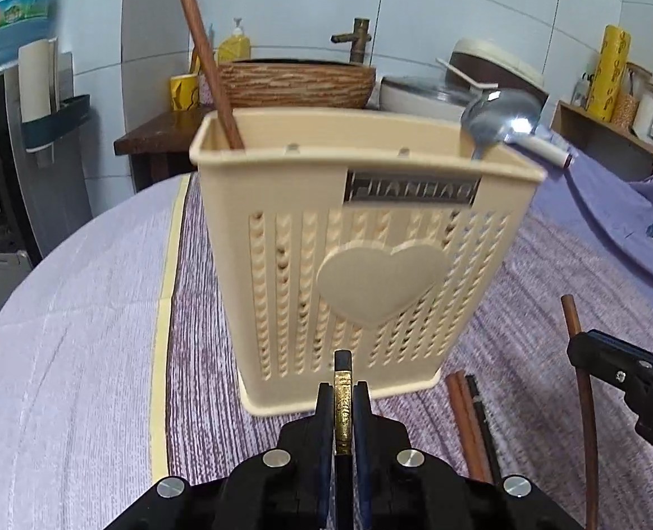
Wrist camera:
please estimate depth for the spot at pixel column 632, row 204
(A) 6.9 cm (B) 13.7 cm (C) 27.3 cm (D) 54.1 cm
(D)

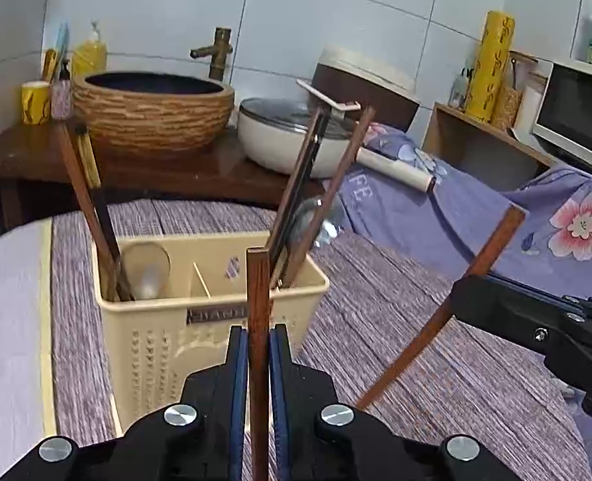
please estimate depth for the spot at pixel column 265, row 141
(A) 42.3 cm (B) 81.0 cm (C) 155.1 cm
(B)

